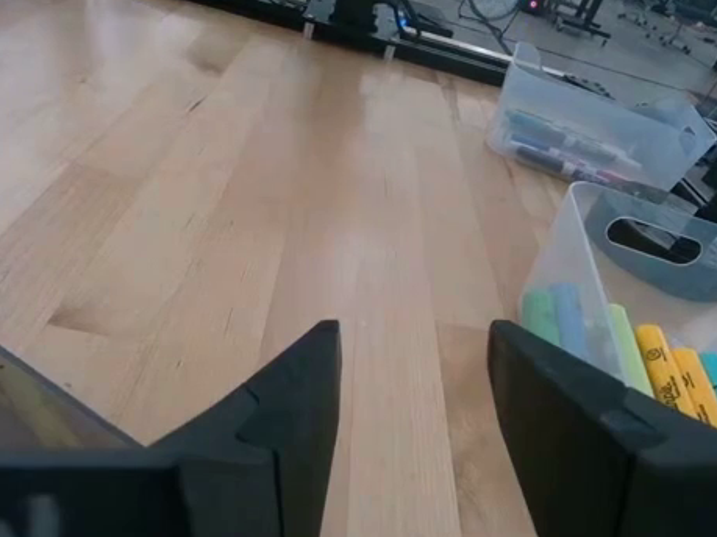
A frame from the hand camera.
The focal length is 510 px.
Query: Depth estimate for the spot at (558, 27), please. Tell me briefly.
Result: The depth is 3.522 m.
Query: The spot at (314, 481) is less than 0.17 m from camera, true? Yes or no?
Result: Yes.
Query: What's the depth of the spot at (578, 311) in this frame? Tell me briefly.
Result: The spot at (578, 311) sits about 0.240 m away.
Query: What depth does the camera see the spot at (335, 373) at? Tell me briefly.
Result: Roughly 0.097 m.
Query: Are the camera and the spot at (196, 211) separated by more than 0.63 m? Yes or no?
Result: No.
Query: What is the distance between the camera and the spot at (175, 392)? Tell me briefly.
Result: 0.217 m or so.
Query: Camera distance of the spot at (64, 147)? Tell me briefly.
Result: 0.324 m or so.
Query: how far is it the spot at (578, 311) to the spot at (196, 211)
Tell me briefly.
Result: That's roughly 0.225 m.
